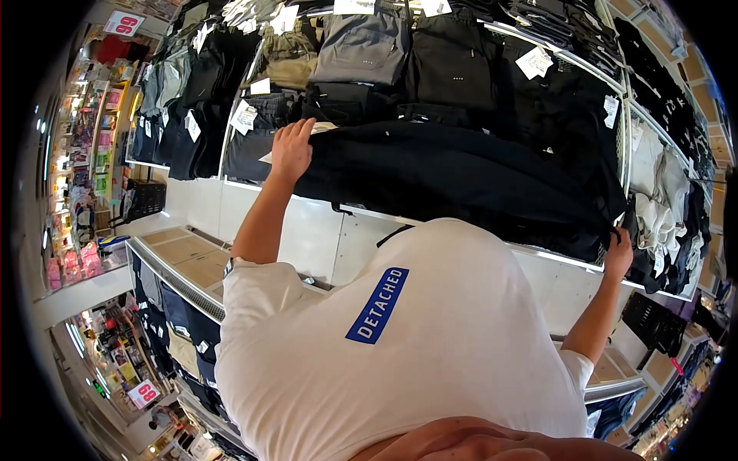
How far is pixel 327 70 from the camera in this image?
56.4 centimetres

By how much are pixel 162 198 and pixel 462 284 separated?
2.92 metres

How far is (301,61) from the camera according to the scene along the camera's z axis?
67.9 cm

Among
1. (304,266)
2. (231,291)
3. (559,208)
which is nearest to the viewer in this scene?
(231,291)

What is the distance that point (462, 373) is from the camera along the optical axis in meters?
0.18

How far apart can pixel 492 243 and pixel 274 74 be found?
90.6 cm

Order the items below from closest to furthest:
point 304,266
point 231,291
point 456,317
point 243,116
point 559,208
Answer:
point 456,317, point 231,291, point 559,208, point 243,116, point 304,266

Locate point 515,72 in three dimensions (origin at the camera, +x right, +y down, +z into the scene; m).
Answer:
(0.431, -0.493, 0.545)

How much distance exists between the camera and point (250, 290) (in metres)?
0.31

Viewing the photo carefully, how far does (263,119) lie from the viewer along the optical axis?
640 millimetres

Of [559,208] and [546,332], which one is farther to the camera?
[559,208]

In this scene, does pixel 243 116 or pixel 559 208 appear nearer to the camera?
pixel 559 208

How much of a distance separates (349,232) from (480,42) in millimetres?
1288

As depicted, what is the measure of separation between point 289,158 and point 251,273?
25.8 cm

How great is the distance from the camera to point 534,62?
491 millimetres

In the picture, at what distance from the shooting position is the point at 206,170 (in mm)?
723

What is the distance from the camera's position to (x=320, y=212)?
159.7 cm

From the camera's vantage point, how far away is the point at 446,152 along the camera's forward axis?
0.56 meters

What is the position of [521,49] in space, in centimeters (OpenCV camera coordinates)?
(44.3, -55.8, 48.4)

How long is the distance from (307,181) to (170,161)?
768 mm

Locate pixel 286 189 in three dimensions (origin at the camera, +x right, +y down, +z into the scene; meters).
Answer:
(-0.201, -0.080, 0.477)

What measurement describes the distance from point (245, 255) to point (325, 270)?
1.25 meters
